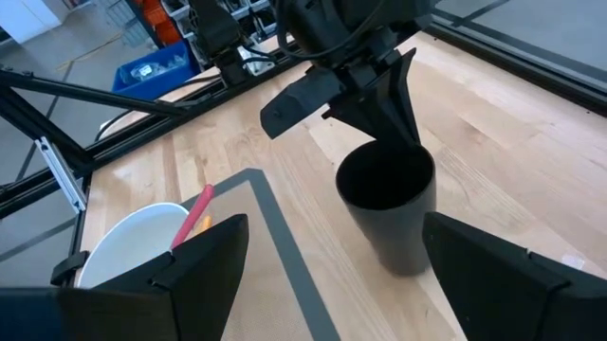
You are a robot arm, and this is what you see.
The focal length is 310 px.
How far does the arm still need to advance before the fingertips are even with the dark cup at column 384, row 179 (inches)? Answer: 6.8 inches.
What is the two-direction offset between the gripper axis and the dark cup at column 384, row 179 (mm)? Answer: Right by 65 millimeters, down by 52 millimeters.
